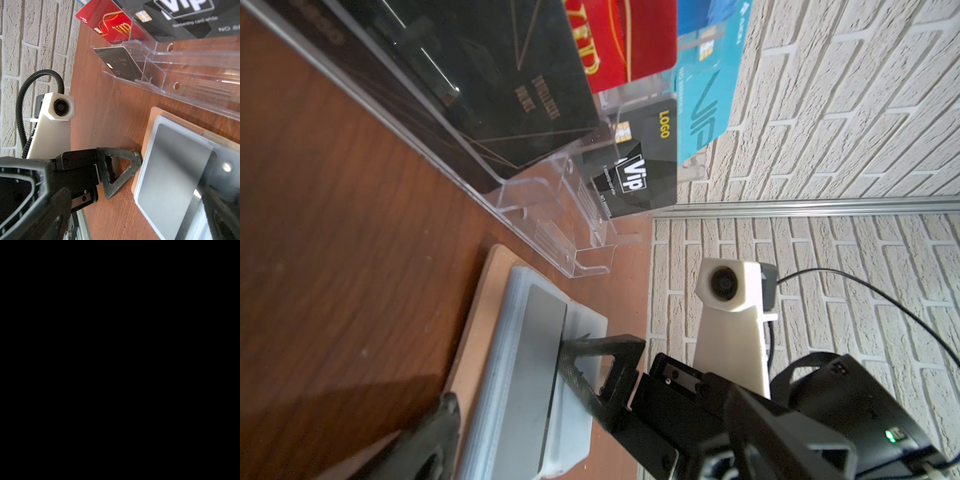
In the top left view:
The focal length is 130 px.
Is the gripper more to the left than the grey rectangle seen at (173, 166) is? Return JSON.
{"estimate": true}
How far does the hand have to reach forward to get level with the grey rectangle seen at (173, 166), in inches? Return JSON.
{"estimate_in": 1.0}
